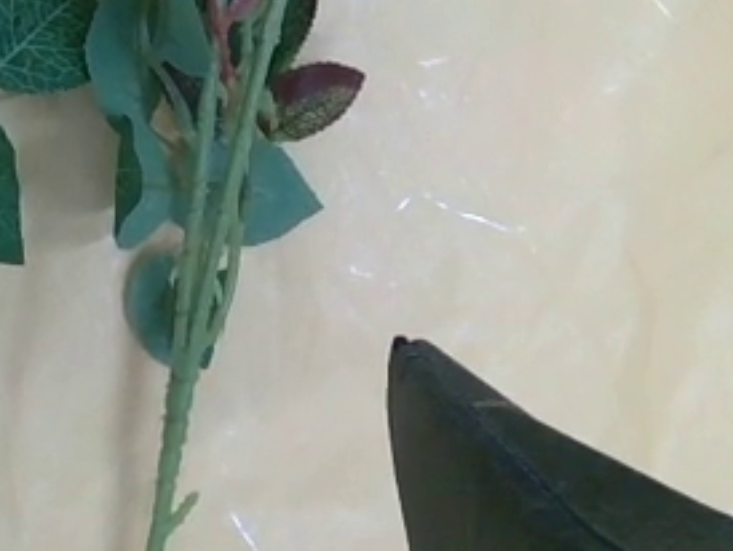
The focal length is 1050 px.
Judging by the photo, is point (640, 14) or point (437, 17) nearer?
point (437, 17)

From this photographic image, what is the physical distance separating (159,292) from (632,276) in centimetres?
15.2

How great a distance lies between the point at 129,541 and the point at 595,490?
0.726 feet

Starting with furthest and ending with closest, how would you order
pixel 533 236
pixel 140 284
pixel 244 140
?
pixel 533 236 → pixel 140 284 → pixel 244 140

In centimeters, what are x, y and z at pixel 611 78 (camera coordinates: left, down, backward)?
(-7.1, -5.8, -32.2)

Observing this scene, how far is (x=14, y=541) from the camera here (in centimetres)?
27.6

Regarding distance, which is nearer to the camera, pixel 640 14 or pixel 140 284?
pixel 140 284

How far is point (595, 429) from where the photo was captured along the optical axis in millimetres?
350

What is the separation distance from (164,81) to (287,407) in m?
0.104

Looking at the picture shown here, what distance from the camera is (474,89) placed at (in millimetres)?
303

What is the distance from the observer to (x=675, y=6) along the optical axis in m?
0.326

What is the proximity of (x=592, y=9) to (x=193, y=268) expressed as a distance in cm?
14.2

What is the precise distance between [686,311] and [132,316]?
0.181m

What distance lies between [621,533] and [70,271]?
0.206 metres

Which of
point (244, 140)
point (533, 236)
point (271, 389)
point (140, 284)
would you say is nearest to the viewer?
point (244, 140)

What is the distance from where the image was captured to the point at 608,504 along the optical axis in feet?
0.303

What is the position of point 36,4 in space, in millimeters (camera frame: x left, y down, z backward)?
(74, -61, -226)

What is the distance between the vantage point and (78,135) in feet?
0.847

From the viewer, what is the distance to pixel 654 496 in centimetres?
9.5

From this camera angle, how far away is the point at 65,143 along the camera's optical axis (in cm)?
25.7

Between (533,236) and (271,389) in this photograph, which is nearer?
(271,389)

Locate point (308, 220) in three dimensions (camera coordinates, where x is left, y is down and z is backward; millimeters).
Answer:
(16, -15, -291)

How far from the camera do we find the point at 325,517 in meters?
0.315
